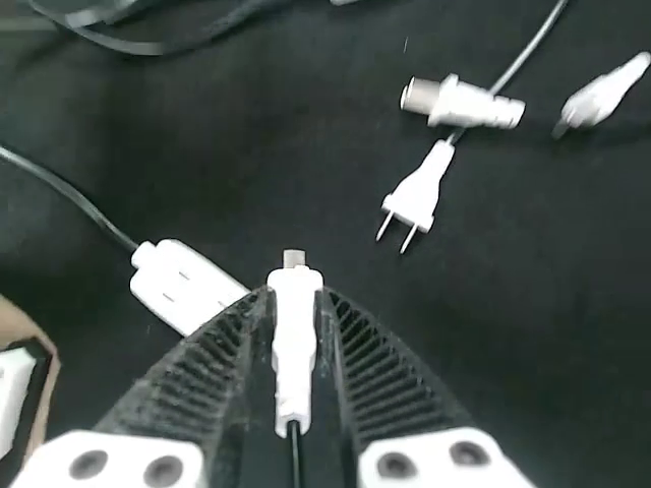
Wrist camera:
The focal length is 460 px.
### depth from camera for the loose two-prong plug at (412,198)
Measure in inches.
8.3 in

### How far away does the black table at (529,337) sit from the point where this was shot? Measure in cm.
22.1 cm

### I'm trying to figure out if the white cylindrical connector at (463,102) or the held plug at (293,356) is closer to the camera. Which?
the held plug

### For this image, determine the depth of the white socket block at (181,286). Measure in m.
0.207 m

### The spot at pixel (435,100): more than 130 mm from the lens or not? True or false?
true

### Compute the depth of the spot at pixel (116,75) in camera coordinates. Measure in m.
0.222 m

